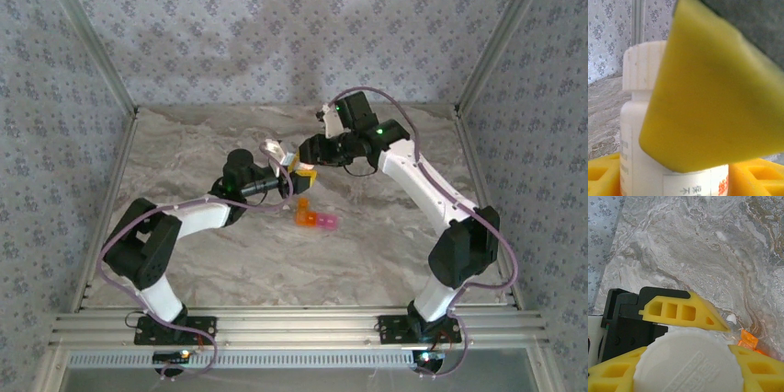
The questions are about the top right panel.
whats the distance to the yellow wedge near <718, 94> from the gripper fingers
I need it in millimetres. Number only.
68
